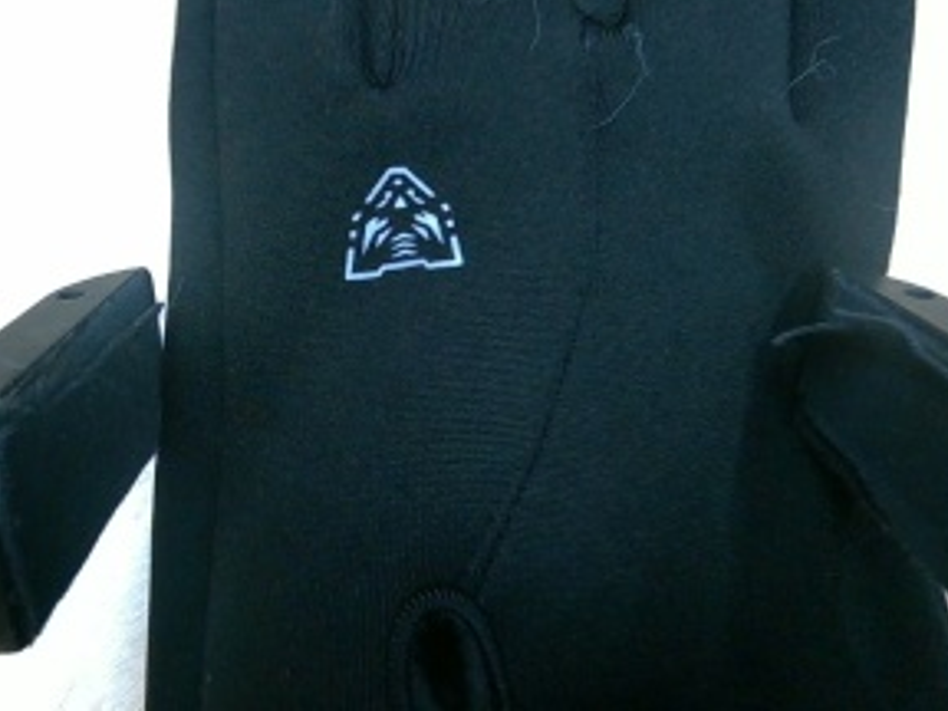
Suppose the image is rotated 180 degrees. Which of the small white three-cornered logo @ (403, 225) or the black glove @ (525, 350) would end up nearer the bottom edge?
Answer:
the small white three-cornered logo
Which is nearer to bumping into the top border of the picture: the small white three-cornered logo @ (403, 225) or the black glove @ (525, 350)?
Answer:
the small white three-cornered logo
